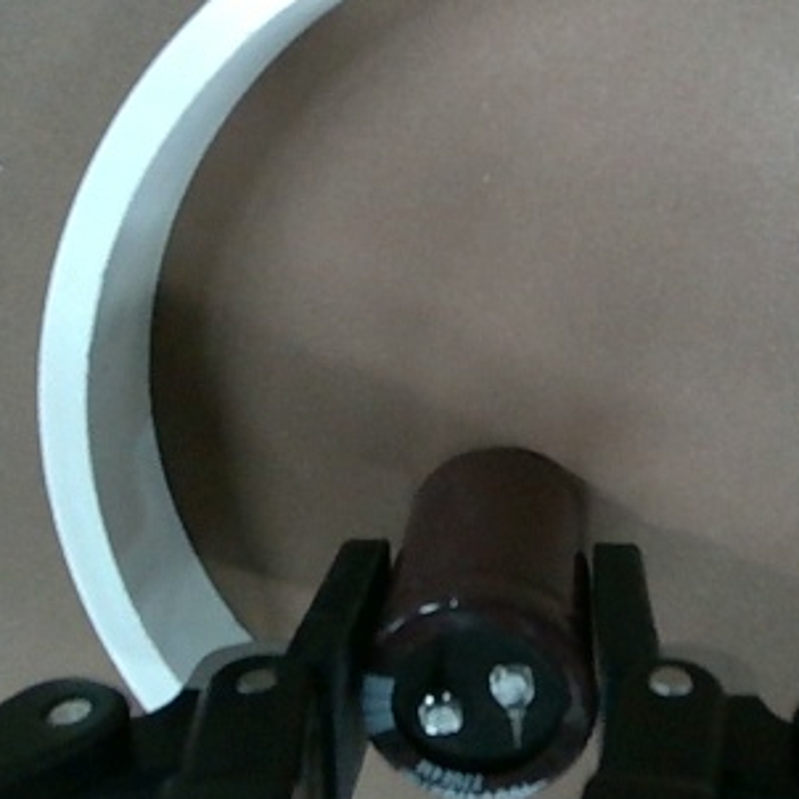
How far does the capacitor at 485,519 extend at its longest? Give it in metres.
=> 0.050m
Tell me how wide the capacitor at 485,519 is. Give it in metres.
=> 0.026m
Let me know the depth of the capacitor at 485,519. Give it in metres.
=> 0.145m
